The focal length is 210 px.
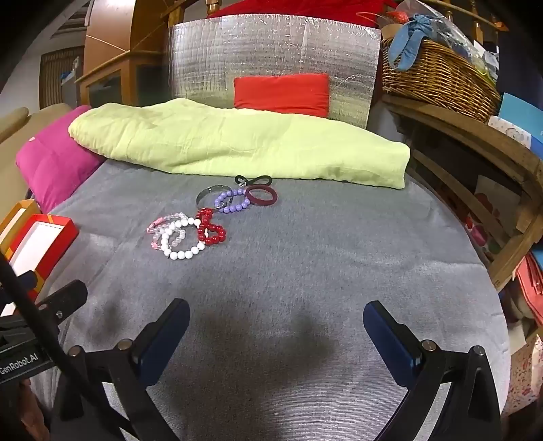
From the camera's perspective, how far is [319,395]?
0.130 m

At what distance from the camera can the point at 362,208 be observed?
0.339m

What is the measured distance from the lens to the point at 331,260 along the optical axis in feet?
0.800

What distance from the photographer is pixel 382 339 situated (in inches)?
3.10

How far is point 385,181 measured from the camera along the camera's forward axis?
1.299 feet

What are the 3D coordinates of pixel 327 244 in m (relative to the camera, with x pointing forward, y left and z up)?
(0.263, -0.068, -0.007)

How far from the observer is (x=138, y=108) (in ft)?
1.446

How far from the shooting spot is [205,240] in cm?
24.4

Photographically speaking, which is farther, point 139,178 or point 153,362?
point 139,178

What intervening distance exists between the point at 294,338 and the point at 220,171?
339 mm

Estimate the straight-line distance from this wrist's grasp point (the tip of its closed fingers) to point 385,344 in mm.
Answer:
73

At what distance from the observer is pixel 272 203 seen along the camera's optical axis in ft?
1.050

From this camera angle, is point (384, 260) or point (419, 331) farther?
point (384, 260)

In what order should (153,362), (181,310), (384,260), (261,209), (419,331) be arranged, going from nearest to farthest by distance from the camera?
(153,362) < (181,310) < (419,331) < (384,260) < (261,209)

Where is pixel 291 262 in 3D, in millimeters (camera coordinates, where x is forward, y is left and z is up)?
(238, -19, -26)

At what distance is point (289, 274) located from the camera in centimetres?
22.5

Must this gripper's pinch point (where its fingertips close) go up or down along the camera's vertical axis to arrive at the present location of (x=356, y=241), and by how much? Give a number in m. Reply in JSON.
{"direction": "up", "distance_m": 0.033}

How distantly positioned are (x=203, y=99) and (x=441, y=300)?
112.5 centimetres

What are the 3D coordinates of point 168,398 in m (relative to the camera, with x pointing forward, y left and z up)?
(0.116, 0.086, -0.130)

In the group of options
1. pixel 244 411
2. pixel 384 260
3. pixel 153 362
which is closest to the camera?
pixel 153 362

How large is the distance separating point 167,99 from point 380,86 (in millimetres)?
1025

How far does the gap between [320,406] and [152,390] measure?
5.46 inches

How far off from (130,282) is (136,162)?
1.084 feet

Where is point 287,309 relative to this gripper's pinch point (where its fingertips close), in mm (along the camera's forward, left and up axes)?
(63, -11, -31)

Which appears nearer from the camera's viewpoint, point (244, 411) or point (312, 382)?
point (244, 411)

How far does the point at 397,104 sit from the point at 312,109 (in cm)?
34.7

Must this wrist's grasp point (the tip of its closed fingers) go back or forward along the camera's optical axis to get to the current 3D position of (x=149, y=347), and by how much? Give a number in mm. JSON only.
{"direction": "back", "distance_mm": 68}
